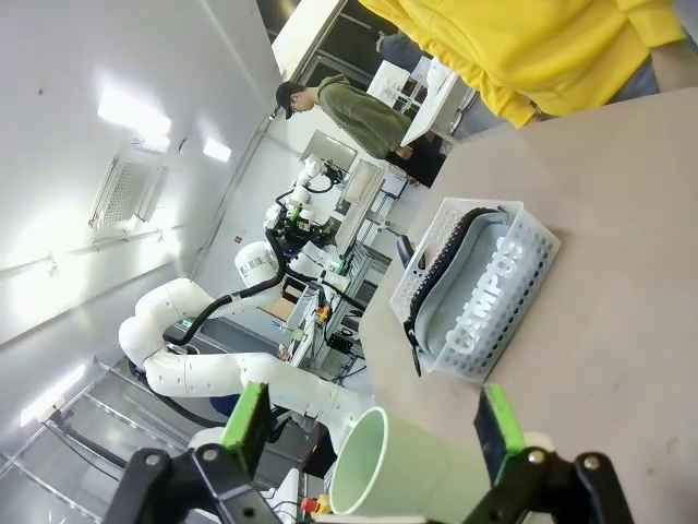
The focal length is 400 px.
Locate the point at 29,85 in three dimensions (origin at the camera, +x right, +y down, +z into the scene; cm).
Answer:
(-152.6, -87.6, 129.1)

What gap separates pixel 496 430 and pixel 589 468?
3.4 cm

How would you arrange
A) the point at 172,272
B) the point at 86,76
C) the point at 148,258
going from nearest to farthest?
the point at 86,76
the point at 148,258
the point at 172,272

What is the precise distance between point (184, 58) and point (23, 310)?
83.31 inches

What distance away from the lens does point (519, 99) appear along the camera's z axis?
2.062 ft

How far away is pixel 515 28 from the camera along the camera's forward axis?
0.45 metres

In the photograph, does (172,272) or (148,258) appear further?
(172,272)

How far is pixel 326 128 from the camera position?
5.12 m

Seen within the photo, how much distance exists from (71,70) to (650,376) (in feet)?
7.83

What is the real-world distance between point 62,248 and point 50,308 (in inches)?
18.73

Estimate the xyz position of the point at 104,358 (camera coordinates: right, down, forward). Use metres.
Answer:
(-2.530, 0.917, 3.467)

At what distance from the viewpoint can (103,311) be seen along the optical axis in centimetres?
311.5

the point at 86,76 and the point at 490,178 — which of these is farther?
the point at 86,76

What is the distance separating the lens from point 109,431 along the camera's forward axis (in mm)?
2885

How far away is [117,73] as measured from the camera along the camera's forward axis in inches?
74.39

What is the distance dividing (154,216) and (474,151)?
3285mm

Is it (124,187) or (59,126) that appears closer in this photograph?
(59,126)

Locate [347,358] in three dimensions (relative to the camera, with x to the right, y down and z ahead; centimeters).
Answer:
(-1.6, 57.5, 251.5)

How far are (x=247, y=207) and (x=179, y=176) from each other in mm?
1701

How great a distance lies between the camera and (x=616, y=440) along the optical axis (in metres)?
0.23

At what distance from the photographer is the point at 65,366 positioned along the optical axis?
273.0 centimetres

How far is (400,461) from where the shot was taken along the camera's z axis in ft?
0.77

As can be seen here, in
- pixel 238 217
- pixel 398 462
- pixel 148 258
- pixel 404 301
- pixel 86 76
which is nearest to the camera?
pixel 398 462
